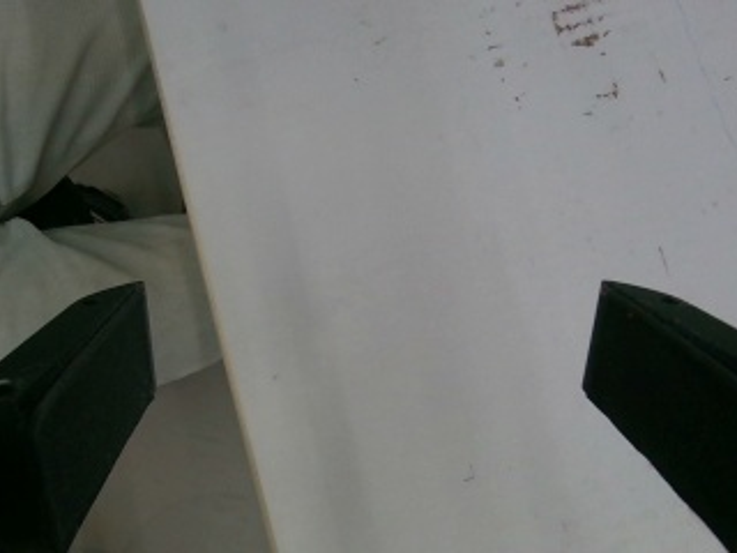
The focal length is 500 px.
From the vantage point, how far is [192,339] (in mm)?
378

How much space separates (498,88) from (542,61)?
0.032m

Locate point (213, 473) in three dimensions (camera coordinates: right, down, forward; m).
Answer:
(-0.260, 0.329, 0.814)

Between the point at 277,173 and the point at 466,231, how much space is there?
0.104m

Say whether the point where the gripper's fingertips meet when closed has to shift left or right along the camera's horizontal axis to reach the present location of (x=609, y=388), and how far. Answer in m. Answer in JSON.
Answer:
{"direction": "right", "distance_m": 0.045}

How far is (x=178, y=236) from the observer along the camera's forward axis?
0.395 m

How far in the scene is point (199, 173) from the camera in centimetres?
25.5

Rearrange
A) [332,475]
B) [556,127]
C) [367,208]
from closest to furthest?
[332,475], [367,208], [556,127]

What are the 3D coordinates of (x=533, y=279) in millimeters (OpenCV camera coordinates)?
(86, 2, 272)

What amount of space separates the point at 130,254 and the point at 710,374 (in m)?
0.383

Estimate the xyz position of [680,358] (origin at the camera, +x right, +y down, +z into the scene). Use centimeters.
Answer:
(4.6, 1.2, 7.9)

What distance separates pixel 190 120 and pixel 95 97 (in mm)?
236

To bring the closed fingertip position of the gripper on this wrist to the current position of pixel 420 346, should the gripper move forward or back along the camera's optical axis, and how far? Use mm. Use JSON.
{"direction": "forward", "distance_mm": 146}

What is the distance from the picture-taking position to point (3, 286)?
0.339 meters

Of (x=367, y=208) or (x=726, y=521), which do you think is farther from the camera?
(x=367, y=208)

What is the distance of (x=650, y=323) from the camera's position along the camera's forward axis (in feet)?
0.278

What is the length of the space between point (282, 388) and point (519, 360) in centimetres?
12.2

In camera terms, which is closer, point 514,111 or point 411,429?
point 411,429

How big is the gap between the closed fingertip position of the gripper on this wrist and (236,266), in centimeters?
15.4

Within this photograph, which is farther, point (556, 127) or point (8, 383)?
point (556, 127)

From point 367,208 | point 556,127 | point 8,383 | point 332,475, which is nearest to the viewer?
point 8,383

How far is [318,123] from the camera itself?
26.7cm

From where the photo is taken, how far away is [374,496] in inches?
9.67

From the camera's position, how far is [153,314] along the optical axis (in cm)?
36.4

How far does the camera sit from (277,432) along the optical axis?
24.3 cm

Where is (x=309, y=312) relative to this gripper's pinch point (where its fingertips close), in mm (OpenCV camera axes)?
(-28, 12, 140)

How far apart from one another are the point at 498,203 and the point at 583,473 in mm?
144
